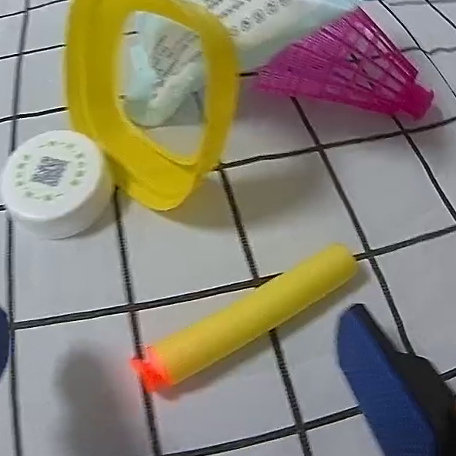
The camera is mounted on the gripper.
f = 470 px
Q1. If the image is read out row by row starting from the top, is the pink shuttlecock reached after the white cap at (58,184)?
A1. no

Q2. If a detector's box for the yellow foam dart landed squarely on the white cap at (58,184), is the box displaced to the left or right of where it belongs?
A2. left

Q3. If the wrist rolled 180 degrees so the camera is upside down, would the white cap at (58,184) show up to the left or right of the yellow foam dart?
A3. right

Q4. Suppose two copies of the pink shuttlecock slid sideways at the same speed in opposite directions. Which way, left or right, is the one that exits the photo first going?
A4. right

Q5. Calling sorted(objects, key=lambda o: o.y) on pixel coordinates with y pointing down, which is last, the yellow foam dart or the white cap at (58,184)?
A5. the yellow foam dart

Q6. Ranking the objects by how close they appear to the image's bottom edge, closest first, does the yellow foam dart rank above the pink shuttlecock?
A6. yes

